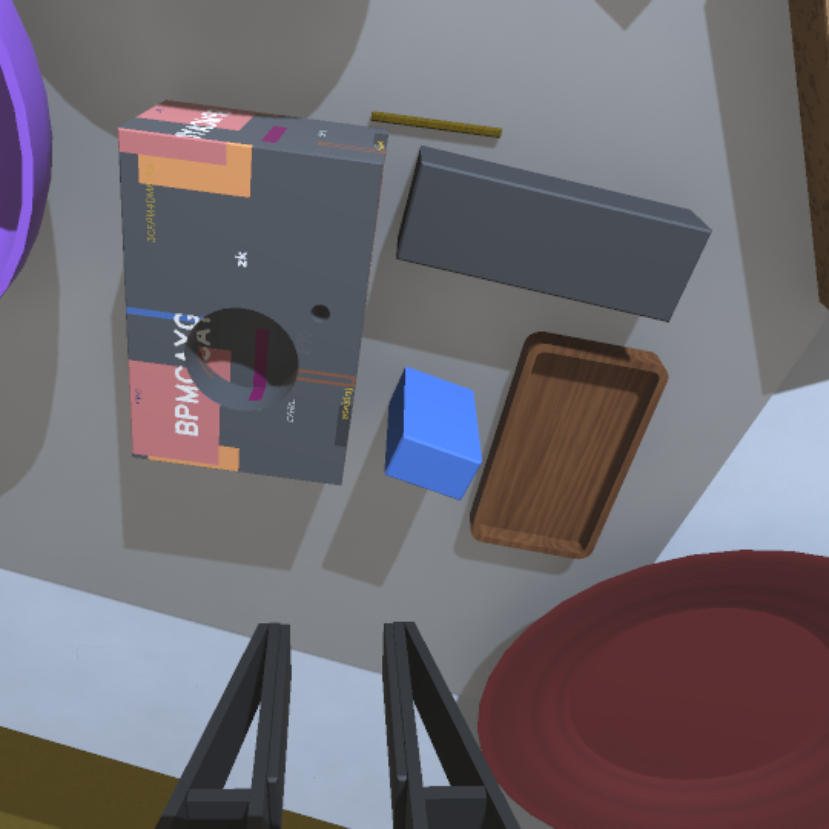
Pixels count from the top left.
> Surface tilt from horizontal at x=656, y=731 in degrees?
0 deg.
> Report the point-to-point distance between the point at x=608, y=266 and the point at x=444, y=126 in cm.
7 cm.
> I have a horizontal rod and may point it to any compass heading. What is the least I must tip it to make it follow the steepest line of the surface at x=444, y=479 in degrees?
0 deg.
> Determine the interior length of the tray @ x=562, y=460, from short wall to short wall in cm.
9 cm.
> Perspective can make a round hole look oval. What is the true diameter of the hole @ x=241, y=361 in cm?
4 cm.
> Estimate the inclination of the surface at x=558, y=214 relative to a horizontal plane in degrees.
0 deg.
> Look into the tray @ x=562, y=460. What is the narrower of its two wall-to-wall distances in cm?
5 cm.
